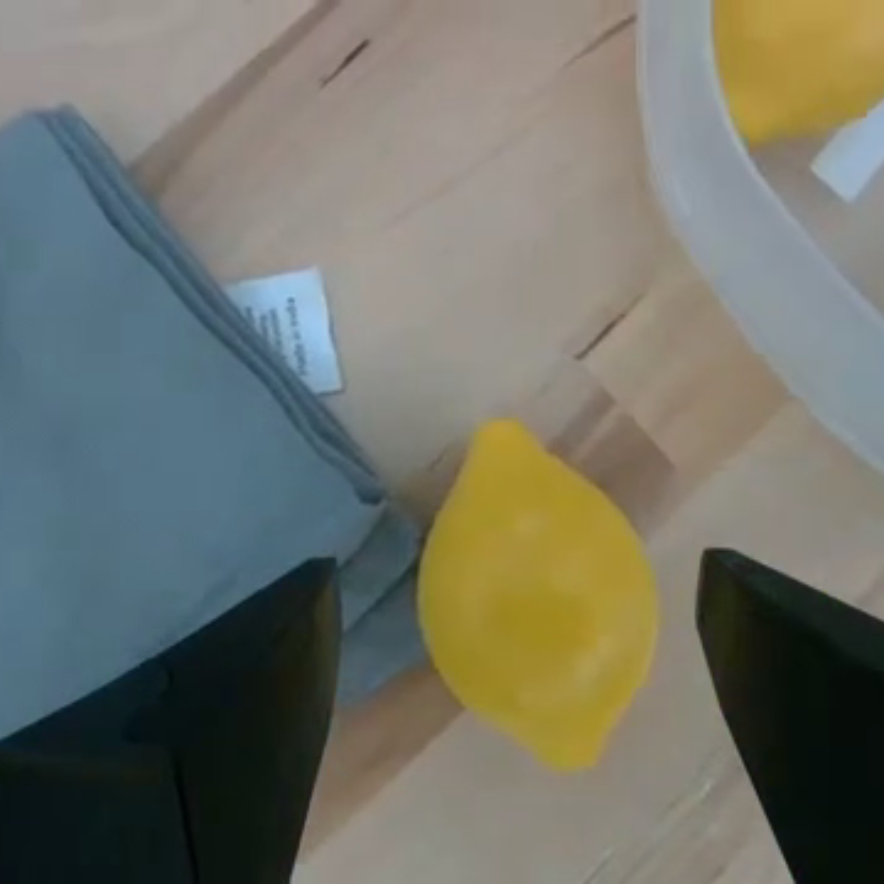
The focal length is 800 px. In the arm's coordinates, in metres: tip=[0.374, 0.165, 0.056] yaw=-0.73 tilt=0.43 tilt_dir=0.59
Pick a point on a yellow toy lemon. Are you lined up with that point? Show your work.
Yellow toy lemon: pixel (536, 575)
Where the gripper would land: (487, 575)
Offset right in the image ≈ 0.007 m
Offset up in the image ≈ 0.000 m
Image right, in the arm's axes = (cos(yaw), sin(yaw)) = (cos(-0.73), sin(-0.73)) = (0.745, -0.667)
Image up, in the arm's axes = (-sin(yaw), cos(yaw)) = (0.667, 0.745)
Move = offset right × image right + offset up × image up = 0.007 × (0.745, -0.667) + 0.000 × (0.667, 0.745) = (0.005, -0.005) m
Target = tip + move = (0.374, 0.165) + (0.005, -0.005) = (0.379, 0.160) m
Length of the move = √(0.005² + (-0.005)²) = 0.007 m
Lined up (within 0.02 m)? 0.007 < 0.02, so yes
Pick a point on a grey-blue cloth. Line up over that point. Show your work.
Grey-blue cloth: pixel (1, 462)
Where the gripper would land: (487, 575)
Offset right in the image ≈ -0.089 m
Offset up in the image ≈ 0.020 m
Image right, in the arm's axes = (cos(yaw), sin(yaw)) = (cos(-0.73), sin(-0.73)) = (0.745, -0.667)
Image up, in the arm's axes = (-sin(yaw), cos(yaw)) = (0.667, 0.745)
Move = offset right × image right + offset up × image up = -0.089 × (0.745, -0.667) + 0.020 × (0.667, 0.745) = (-0.053, 0.074) m
Target = tip + move = (0.374, 0.165) + (-0.053, 0.074) = (0.321, 0.239) m
Length of the move = √((-0.053)² + 0.074²) = 0.091 m
Already lined up (within 0.02 m)? 0.091 ≥ 0.02, so no
